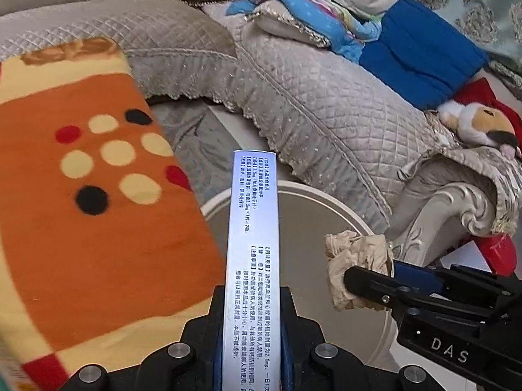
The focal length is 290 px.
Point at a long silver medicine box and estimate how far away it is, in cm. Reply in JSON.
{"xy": [250, 258], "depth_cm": 9.7}
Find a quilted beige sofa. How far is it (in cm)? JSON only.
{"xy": [326, 107], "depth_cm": 73.2}
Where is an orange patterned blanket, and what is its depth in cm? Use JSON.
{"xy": [66, 201], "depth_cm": 20.1}
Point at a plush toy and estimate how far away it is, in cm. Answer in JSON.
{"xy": [482, 121], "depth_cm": 66.5}
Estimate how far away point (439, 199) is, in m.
0.55
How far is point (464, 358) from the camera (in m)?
0.09
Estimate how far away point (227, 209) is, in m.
0.35
